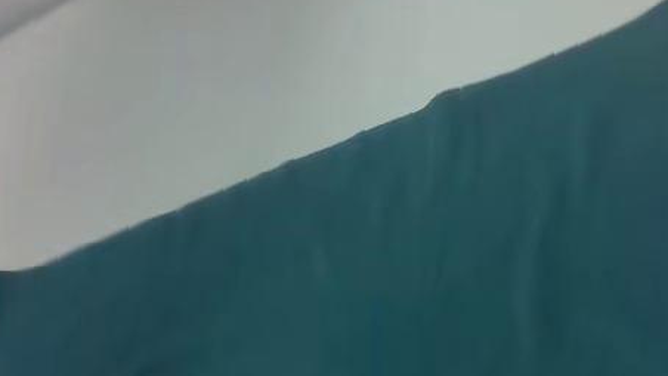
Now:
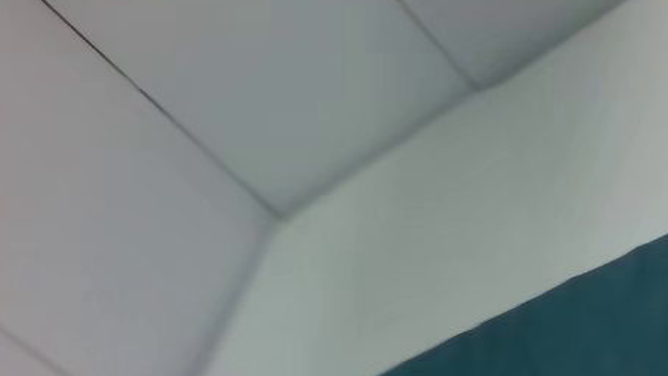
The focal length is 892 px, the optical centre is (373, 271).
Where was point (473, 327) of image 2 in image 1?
[174, 210]
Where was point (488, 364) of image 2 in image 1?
[187, 255]
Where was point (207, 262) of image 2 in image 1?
out of view
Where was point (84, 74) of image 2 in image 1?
out of view
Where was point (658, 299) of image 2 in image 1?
[377, 195]
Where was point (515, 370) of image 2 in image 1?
[216, 265]
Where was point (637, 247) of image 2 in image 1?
[360, 133]
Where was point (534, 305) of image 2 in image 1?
[244, 190]
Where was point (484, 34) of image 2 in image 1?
out of view
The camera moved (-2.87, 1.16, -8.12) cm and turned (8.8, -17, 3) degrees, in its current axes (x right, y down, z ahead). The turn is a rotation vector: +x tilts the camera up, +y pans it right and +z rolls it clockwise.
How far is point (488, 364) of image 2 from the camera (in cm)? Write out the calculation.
In image 1: (187, 255)
Lens distortion: small
Without the rotation = (187, 255) rotated by (-8.8, 17, -3) degrees = (457, 396)
Shift in y = 396 - 364 = 32 px
Pixels from centre = 396 - 271 = 125 px
Depth = (focal length × move down - pixels from centre × move ahead) / shift = (892 × 1.16 - 125 × (-8.12)) / 32 = (1034.72 - (-1015)) / 32 = 2049.72 / 32 = 64.1 cm
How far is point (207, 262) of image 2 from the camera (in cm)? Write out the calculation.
In image 1: out of view, so can't triangulate
Depth ≈ 124.6 cm
